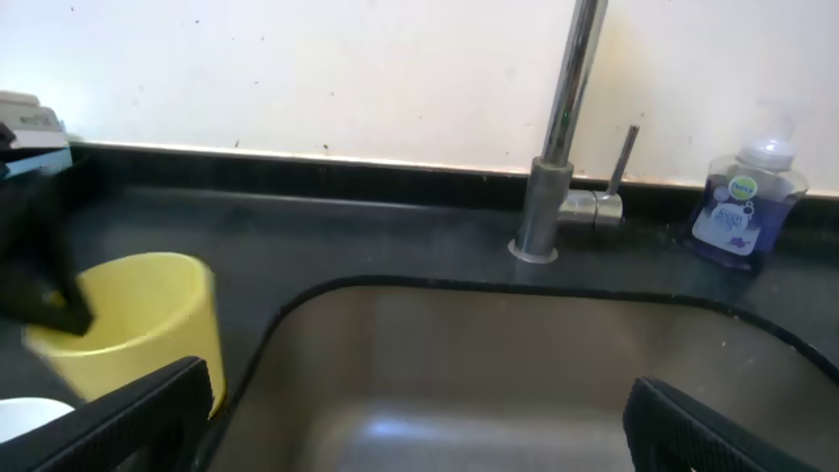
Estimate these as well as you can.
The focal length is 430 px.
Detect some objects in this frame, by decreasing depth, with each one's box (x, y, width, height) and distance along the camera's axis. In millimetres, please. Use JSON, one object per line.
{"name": "soap dispenser bottle", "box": [683, 139, 125, 132], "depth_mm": 416}
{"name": "stainless steel sink", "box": [210, 287, 629, 185], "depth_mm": 411}
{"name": "metal faucet", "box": [509, 0, 129, 264], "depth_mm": 387}
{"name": "yellow cup", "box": [26, 253, 199, 163], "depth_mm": 242}

